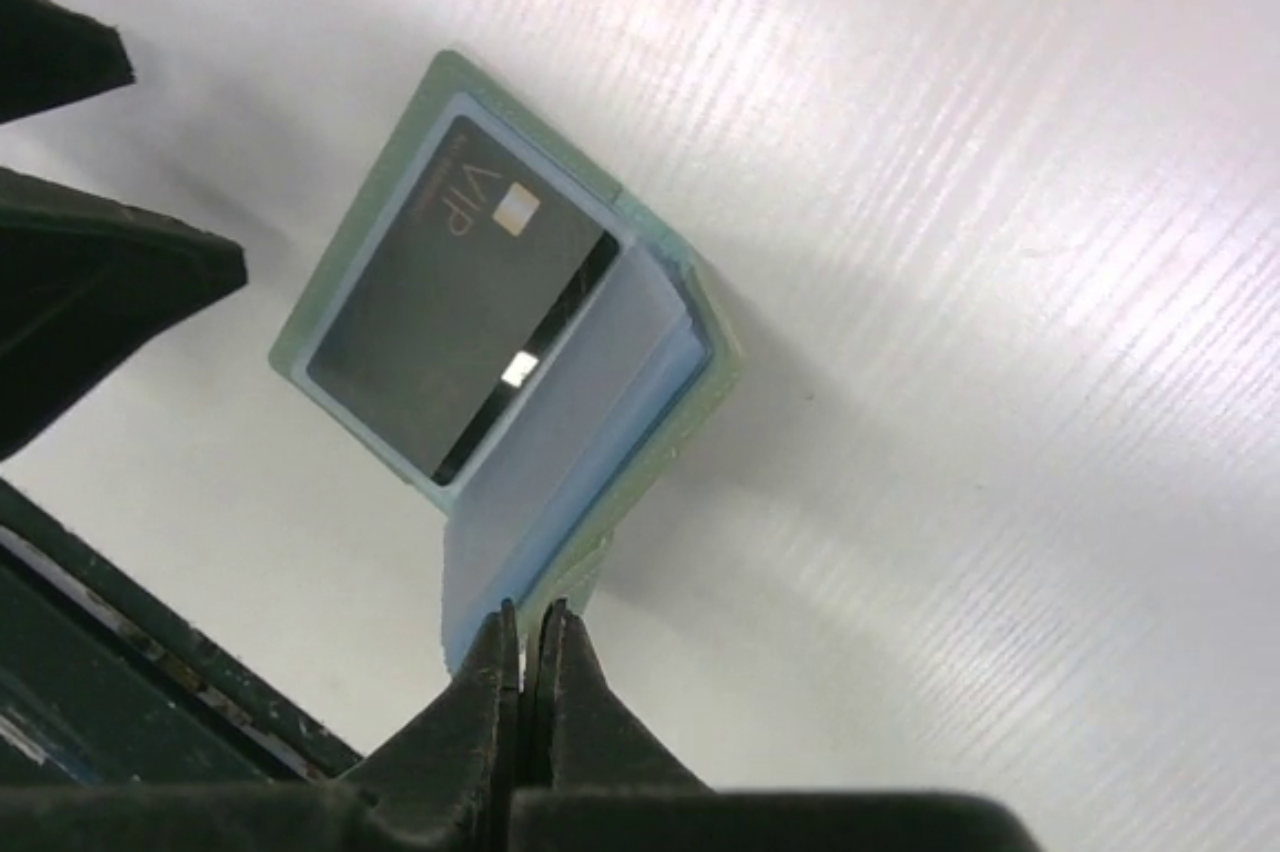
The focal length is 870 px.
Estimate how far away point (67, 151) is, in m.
0.27
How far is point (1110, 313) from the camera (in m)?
0.19
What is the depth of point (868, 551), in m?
0.22
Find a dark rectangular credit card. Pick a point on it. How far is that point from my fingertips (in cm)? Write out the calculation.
Where the fingertips would meet: at (540, 632), depth ≈ 14.9 cm
Dark rectangular credit card: at (489, 258), depth ≈ 22.5 cm
Ahead = object depth − fingertip depth = 22.5 − 14.9 = 7.6 cm
Right of the fingertips ≈ -1.6 cm
Down from the fingertips ≈ -8.7 cm
Total distance = √(ahead² + right² + down²) = √(7.6² + (-1.6)² + (-8.7)²) = 11.7 cm
